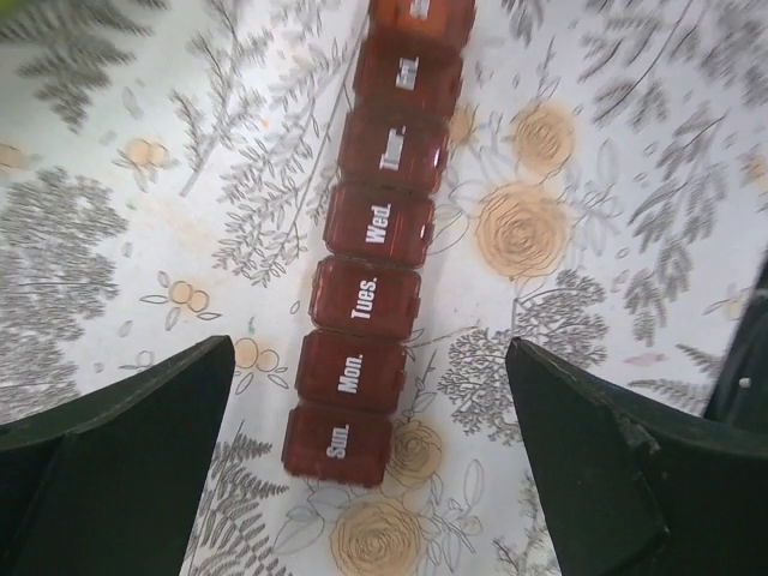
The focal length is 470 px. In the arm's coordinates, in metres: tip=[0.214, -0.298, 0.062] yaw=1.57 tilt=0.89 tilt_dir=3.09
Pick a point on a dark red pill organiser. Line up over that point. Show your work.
Dark red pill organiser: at (393, 156)
Spot straight below the gripper: (366, 341)
Offset right in the image ≈ 0.009 m
Offset up in the image ≈ 0.069 m
Image right, in the arm's axes = (cos(yaw), sin(yaw)) = (cos(1.57), sin(1.57)) = (0.001, 1.000)
Image up, in the arm's axes = (-sin(yaw), cos(yaw)) = (-1.000, 0.001)
Move = offset right * image right + offset up * image up = 0.009 * (0.001, 1.000) + 0.069 * (-1.000, 0.001) = (-0.069, 0.009) m
New position = tip + move = (0.214, -0.298) + (-0.069, 0.009) = (0.145, -0.289) m
Distance to move = sqrt((-0.069)^2 + 0.009^2) = 0.070 m
Already lined up (within 0.02 m)? 0.070 >= 0.02, so no
